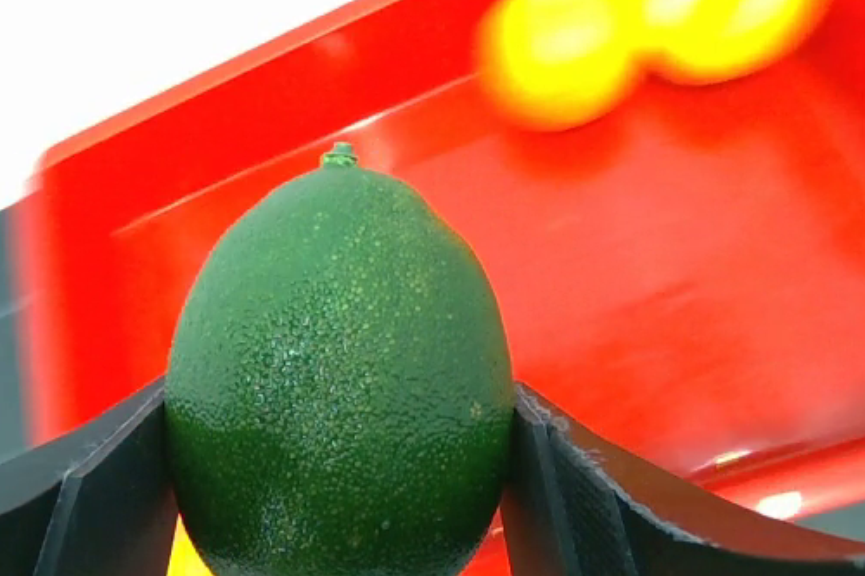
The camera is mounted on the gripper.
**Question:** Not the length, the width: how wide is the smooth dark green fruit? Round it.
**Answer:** 7 cm

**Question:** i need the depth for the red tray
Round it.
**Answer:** 34 cm

